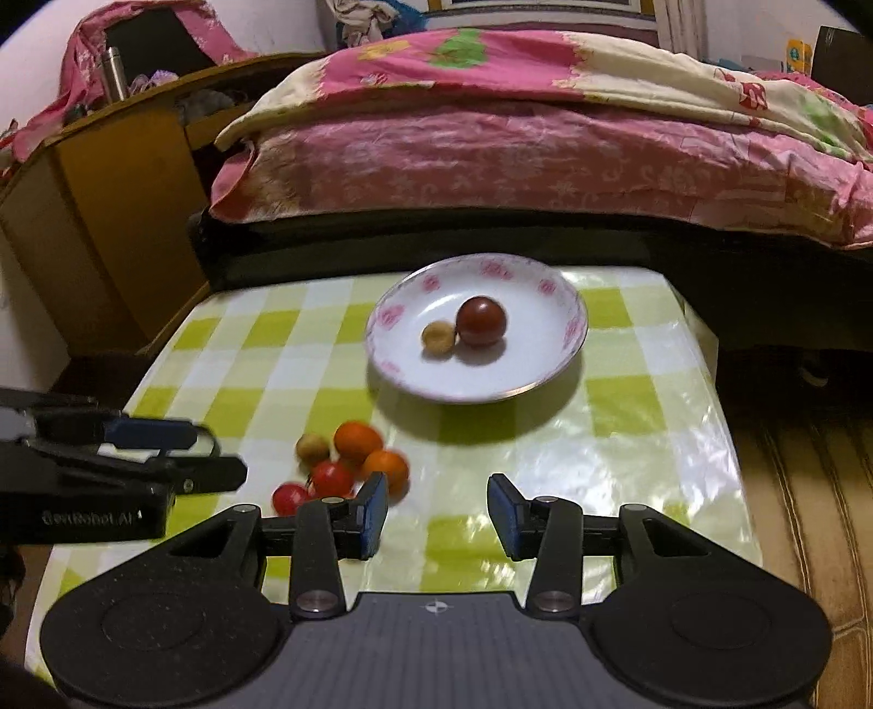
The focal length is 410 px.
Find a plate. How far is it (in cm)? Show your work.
Position in the image: (546, 318)
Endpoints: (366, 328), (587, 328)
Apparent span = 587 - 366 = 221 px
Actual span: about 18.1 cm
Depth = focal length * actual span / apparent span = 410 * 18.1 / 221 = 33.6 cm
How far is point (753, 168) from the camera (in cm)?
27.9
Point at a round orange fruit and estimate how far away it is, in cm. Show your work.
Position in the image: (380, 458)
Endpoints: (366, 458), (407, 480)
Apparent span = sqrt((407 - 366)^2 + (480 - 458)^2) = 47 px
Actual span: about 3.0 cm
Depth = focal length * actual span / apparent span = 410 * 3.0 / 47 = 26.2 cm
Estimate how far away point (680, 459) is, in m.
0.239
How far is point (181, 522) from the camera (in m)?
0.261
